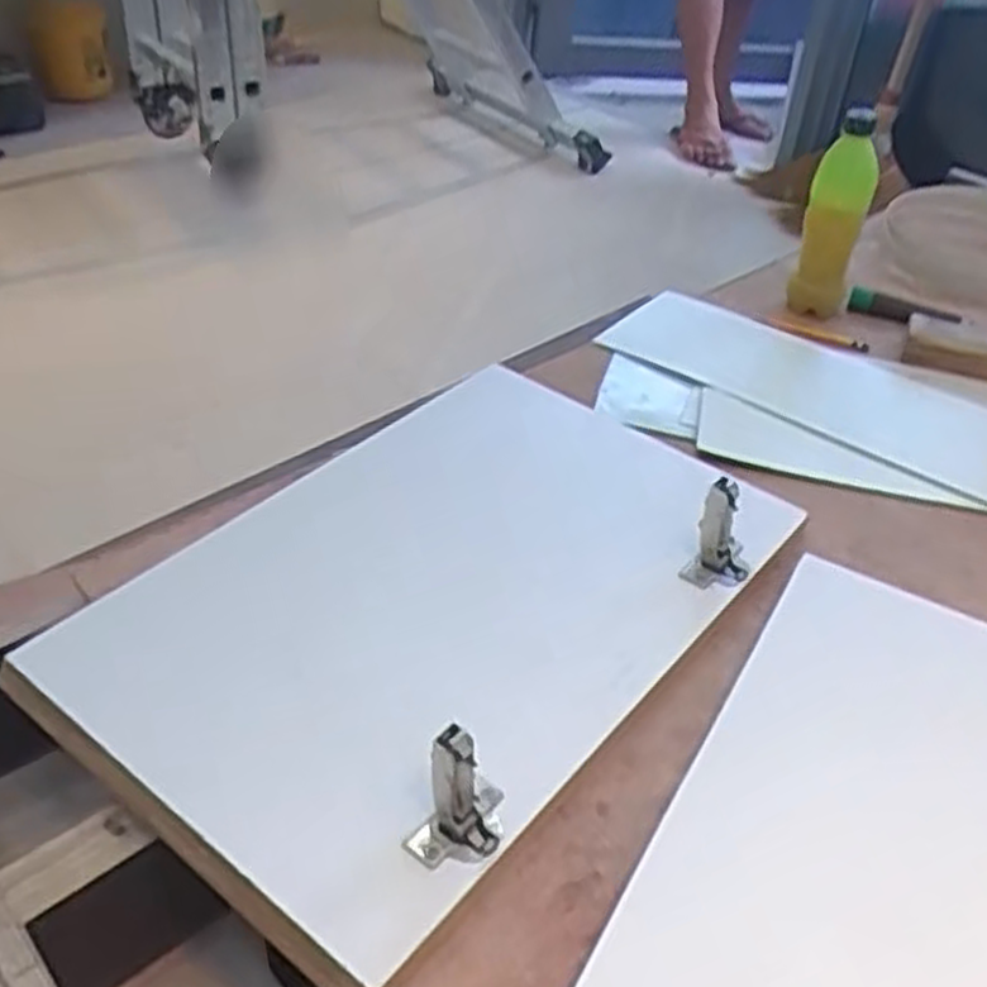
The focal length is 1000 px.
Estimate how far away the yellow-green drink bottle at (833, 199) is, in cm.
101.2
